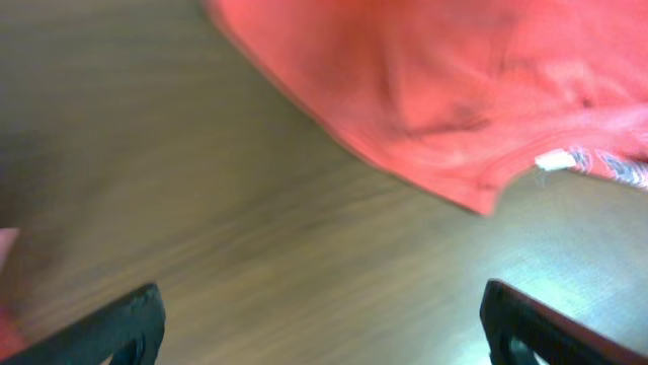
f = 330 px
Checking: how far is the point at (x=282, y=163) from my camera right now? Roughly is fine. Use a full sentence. From the lens, the point at (x=282, y=163) is about 29 cm away.
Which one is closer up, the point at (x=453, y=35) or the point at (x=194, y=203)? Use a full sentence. Comparing the point at (x=453, y=35) with the point at (x=194, y=203), the nearer to the camera is the point at (x=194, y=203).
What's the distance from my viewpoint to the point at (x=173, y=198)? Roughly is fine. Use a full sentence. The camera sees the point at (x=173, y=198) at a depth of 27 cm.
